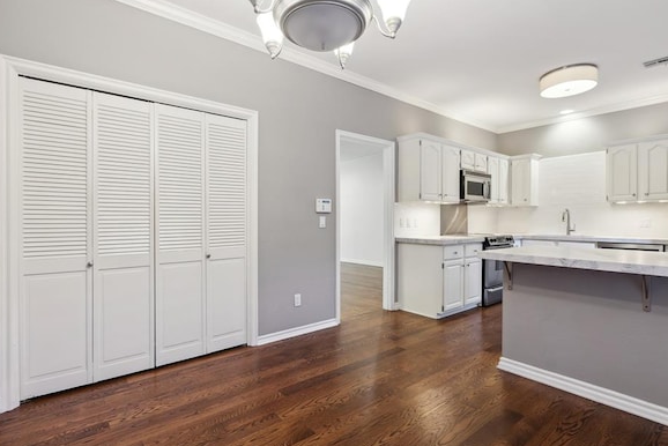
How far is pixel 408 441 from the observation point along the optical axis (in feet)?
5.93

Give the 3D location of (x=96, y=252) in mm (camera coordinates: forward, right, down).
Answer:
(2369, -1673, 208)

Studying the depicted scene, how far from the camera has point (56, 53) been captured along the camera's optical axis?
2196 millimetres

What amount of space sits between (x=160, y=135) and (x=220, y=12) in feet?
3.59

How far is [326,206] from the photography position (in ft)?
11.8

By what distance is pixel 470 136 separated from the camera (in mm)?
5802

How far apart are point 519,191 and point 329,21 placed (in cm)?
526

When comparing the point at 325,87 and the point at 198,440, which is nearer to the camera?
the point at 198,440

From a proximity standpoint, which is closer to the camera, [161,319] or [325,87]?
[161,319]

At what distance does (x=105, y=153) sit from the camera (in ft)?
7.91

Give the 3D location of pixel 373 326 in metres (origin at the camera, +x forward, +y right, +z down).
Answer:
(3.74, 0.43, 1.13)

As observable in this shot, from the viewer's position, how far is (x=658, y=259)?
6.87 feet

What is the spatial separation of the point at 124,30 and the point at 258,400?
2758 mm

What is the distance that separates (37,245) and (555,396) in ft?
11.6

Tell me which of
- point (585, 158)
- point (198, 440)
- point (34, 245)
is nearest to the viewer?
point (198, 440)

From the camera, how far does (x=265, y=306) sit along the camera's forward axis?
3.20 m

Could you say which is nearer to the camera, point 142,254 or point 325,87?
point 142,254

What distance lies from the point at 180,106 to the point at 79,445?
233 centimetres

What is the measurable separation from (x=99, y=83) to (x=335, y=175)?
7.16ft

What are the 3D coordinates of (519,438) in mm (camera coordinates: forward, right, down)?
(1848, 992, 1155)

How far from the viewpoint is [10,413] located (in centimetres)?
201

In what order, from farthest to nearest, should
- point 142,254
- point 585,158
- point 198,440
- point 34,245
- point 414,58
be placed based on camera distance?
1. point 585,158
2. point 414,58
3. point 142,254
4. point 34,245
5. point 198,440

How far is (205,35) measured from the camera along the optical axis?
9.33 feet
